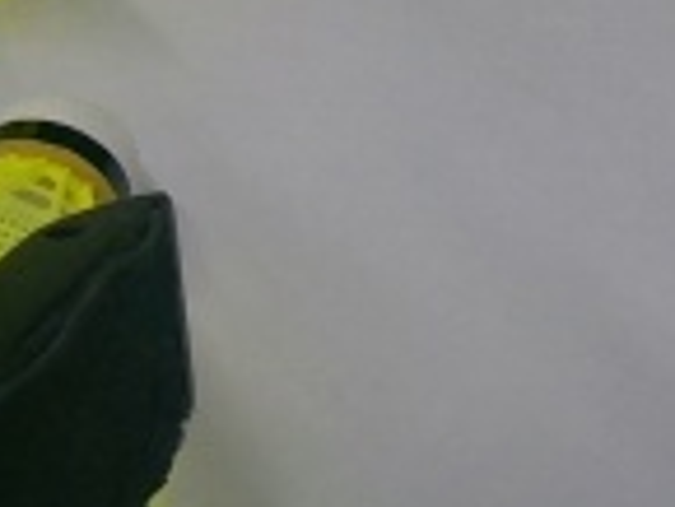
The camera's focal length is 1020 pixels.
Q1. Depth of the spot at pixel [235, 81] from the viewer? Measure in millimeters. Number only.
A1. 217

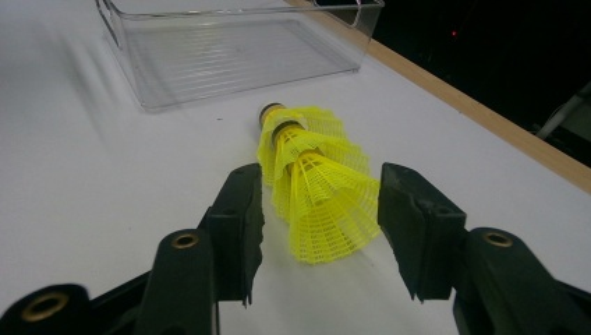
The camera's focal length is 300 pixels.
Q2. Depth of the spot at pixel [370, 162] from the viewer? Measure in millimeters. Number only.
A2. 256

